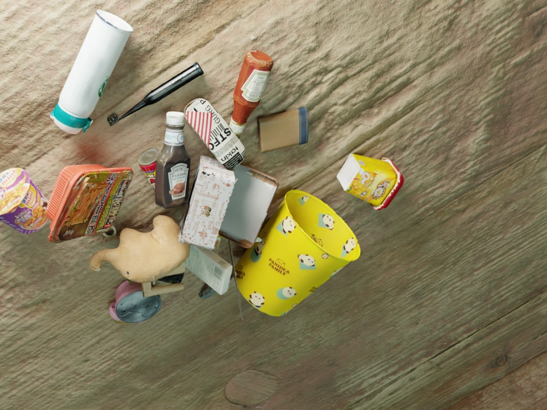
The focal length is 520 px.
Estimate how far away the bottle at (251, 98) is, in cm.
107.9
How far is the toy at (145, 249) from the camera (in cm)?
117.3
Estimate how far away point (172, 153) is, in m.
1.05
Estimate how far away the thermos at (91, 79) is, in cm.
93.9
